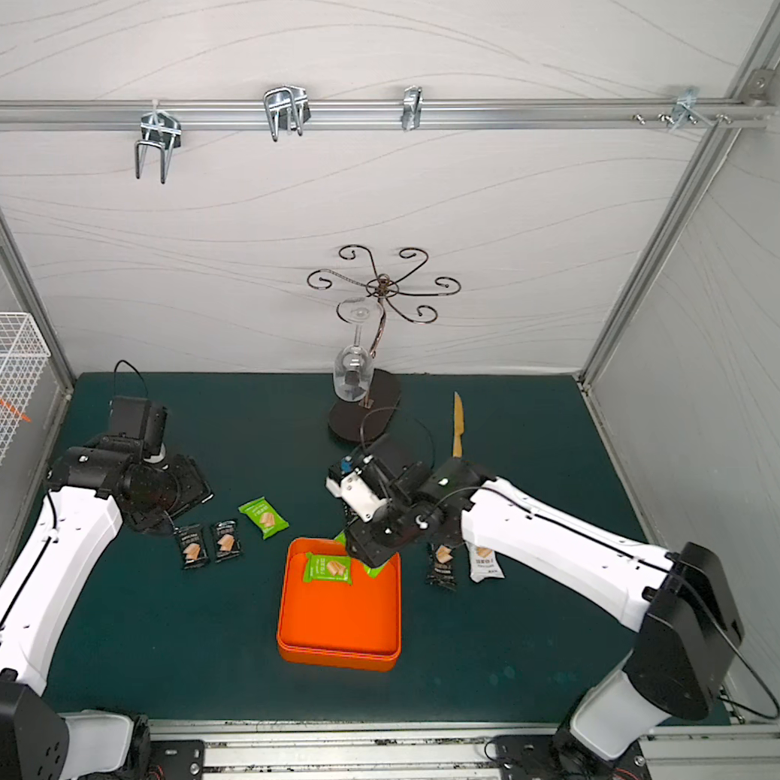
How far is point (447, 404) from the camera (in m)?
1.19
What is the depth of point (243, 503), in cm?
100.9
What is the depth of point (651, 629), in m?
0.43
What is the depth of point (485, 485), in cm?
57.4
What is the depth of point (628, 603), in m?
0.46
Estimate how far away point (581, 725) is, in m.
0.64
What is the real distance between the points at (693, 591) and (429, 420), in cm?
69.9
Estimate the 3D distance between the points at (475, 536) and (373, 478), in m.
0.14
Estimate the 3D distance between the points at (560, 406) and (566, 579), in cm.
77.5
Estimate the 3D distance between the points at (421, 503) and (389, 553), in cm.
17.4
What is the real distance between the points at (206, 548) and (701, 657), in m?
0.72
